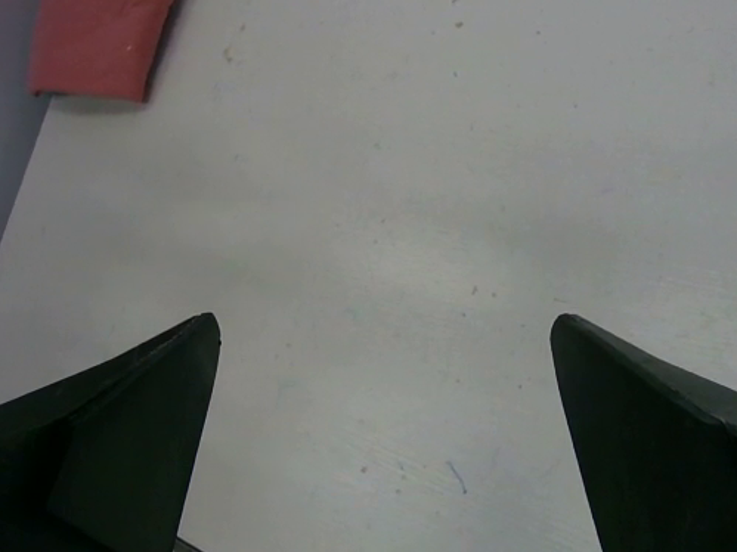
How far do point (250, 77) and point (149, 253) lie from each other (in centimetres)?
20.9

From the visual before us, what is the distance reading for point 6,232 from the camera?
29.57 inches

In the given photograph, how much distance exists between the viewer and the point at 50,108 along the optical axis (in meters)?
0.760

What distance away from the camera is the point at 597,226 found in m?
0.397

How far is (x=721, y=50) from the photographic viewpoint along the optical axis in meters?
0.379

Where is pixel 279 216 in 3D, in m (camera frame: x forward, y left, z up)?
(0.536, 0.081, 0.055)

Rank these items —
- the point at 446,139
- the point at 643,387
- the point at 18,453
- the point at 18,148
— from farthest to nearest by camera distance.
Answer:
the point at 18,148
the point at 446,139
the point at 643,387
the point at 18,453

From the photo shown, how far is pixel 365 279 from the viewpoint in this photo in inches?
18.84

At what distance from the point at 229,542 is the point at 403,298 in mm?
252

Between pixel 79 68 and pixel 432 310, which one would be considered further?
pixel 79 68

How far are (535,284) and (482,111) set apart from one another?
0.148 m

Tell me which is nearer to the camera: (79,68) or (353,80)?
(353,80)

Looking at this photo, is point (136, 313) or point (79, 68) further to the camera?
point (79, 68)

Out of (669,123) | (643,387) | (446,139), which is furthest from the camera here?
(446,139)

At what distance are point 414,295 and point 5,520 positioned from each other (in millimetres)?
394

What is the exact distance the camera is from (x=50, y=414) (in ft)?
0.273

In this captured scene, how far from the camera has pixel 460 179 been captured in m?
0.456

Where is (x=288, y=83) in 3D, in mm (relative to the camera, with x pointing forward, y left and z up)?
(565, 78, 189)

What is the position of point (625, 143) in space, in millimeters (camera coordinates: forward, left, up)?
(398, -181, 93)

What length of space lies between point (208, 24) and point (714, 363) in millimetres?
593

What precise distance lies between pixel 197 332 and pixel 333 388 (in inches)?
13.82

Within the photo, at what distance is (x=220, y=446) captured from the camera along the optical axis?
1.696 feet

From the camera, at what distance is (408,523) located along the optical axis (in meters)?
0.422
